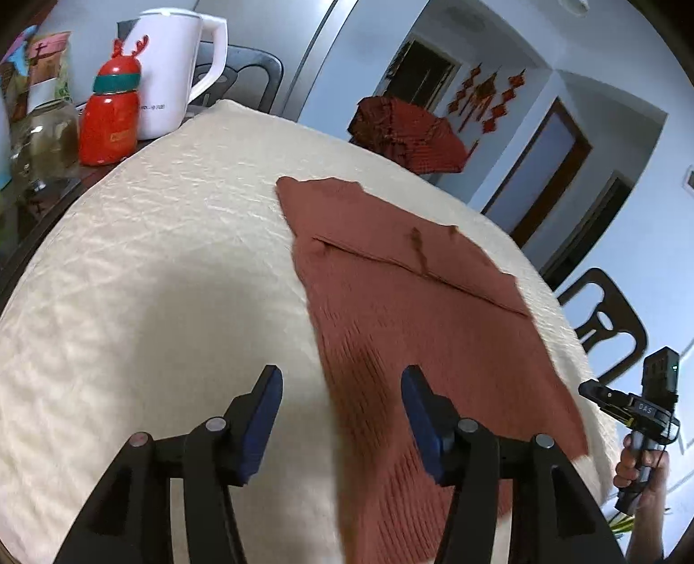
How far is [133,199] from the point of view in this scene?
17.9cm

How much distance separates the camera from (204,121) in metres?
0.38

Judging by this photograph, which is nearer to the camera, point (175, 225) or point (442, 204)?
point (175, 225)

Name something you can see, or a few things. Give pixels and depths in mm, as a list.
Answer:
- cream textured tablecloth (165, 259): 156 mm

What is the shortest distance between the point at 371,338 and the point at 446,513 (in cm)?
12.3

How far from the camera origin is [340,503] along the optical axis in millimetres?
98

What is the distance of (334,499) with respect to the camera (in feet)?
0.33

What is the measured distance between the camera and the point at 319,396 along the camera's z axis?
0.463ft

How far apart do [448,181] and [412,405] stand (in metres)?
3.05

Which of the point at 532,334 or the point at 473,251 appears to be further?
the point at 473,251

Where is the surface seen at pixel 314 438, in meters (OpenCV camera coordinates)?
(-0.016, 0.077, 0.121)

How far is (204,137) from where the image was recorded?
0.33m

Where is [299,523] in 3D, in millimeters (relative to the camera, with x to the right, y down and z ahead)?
(-20, 104, 84)

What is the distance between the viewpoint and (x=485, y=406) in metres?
0.18

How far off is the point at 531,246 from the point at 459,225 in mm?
2933

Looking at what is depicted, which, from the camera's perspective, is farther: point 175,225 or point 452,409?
point 175,225

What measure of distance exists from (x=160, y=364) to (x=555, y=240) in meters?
3.39

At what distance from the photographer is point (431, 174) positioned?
106.6cm
